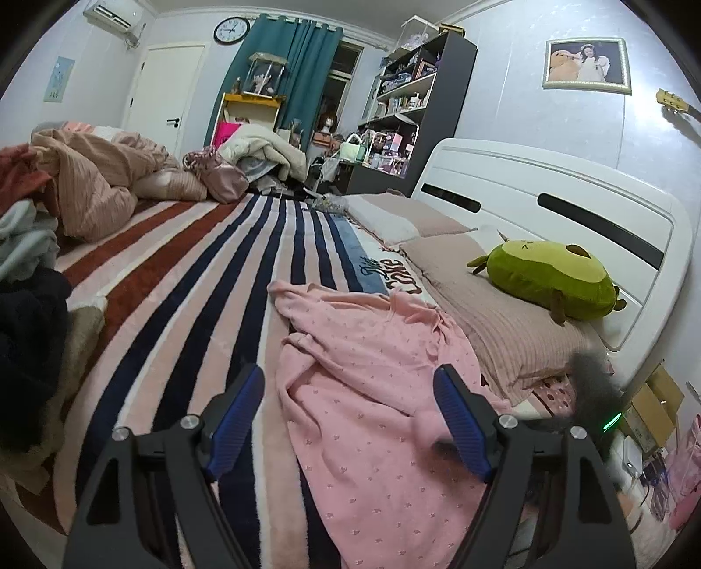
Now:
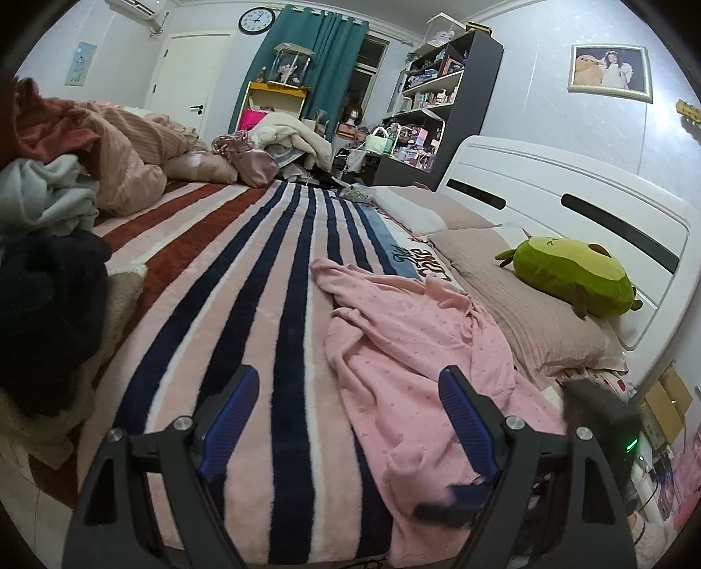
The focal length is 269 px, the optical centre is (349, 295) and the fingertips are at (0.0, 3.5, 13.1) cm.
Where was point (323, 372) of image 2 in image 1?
[272, 403]
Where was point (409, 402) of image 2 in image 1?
[360, 431]
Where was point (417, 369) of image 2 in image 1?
[372, 396]
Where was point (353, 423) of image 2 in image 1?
[299, 456]
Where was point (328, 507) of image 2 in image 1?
[274, 537]
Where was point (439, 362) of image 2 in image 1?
[399, 385]
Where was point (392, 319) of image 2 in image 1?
[348, 342]
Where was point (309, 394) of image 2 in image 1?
[257, 426]
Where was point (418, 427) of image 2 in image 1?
[367, 459]
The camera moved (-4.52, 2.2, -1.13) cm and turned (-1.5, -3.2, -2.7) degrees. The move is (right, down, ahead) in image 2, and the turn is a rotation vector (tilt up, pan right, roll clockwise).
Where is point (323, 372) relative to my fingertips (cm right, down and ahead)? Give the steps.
Same point in image 1: (272, 403)
Lens distortion: too large to triangulate
Depth ≈ 28.8 cm
Right of the camera ≈ -2.8 cm
Down from the camera ≈ 8.4 cm
From the fingertips = (right, down, depth) - fingertips = (-2.8, 8.4, 28.8) - (0.0, 3.5, 13.1) = (-2.8, 4.9, 15.7) cm
Would the fingertips close on that exact spot? no
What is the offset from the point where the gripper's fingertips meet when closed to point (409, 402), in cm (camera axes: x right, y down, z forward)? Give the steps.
Same point in image 1: (360, 431)
Lens distortion: too large to triangulate
Depth ≈ 26.7 cm
Right of the camera ≈ 6.4 cm
Down from the camera ≈ 11.4 cm
From the fingertips = (right, down, depth) - fingertips = (6.4, 11.4, 26.7) - (0.0, 3.5, 13.1) = (6.4, 7.9, 13.6) cm
Would the fingertips close on that exact spot? no
